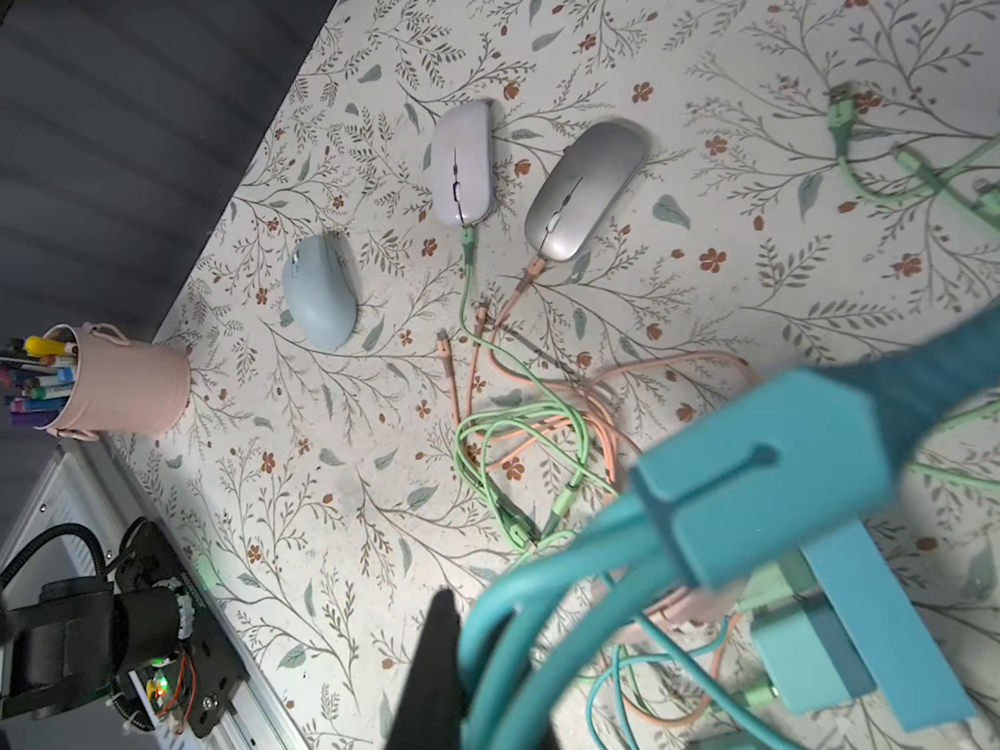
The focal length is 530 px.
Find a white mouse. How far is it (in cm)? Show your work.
Location: (462, 135)
Edges: (458, 106), (463, 224)
Size in the image = sqrt((463 - 458)**2 + (224 - 106)**2) = 118 px
True size ~ 10.5 cm
Distance = focal length * true size / size in the image = 530 * 10.5 / 118 = 47.2 cm
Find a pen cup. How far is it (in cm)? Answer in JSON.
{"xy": [128, 376], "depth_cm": 53.0}
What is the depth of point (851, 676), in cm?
27.2
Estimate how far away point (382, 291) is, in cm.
49.8
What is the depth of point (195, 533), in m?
0.539
